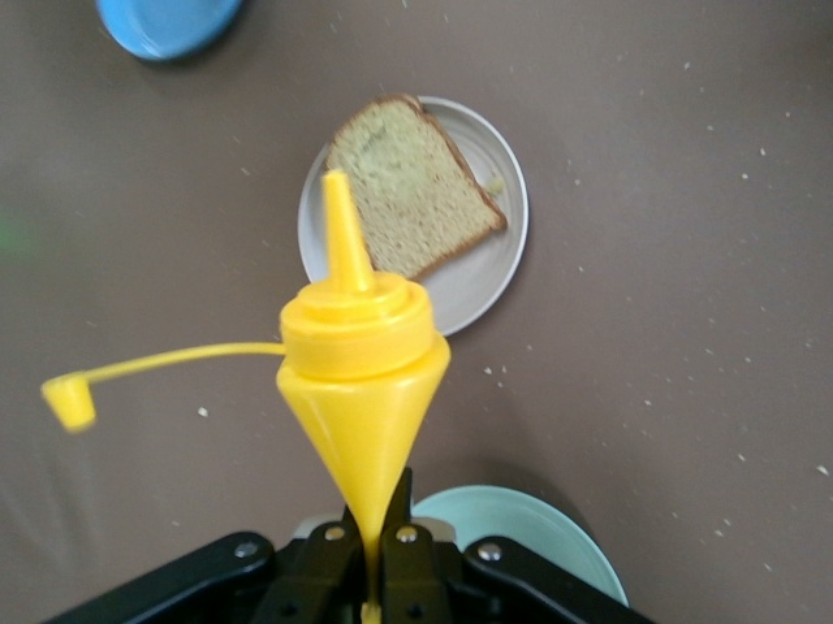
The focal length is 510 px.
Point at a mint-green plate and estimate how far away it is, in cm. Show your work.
Location: (547, 527)
Edge pixels: (422, 499), (607, 559)
Apparent size = sqrt((607 - 422)^2 + (559 - 499)^2) = 194 px
True size ≈ 13.8 cm
Depth = focal length * true size / apparent size = 510 * 13.8 / 194 = 36.3 cm
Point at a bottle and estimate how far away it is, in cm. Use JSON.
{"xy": [366, 377], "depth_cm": 11.2}
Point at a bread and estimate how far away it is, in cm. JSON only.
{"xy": [410, 190], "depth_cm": 40.1}
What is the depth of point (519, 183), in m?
0.37
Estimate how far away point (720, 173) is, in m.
0.35
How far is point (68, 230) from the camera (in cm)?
58.1
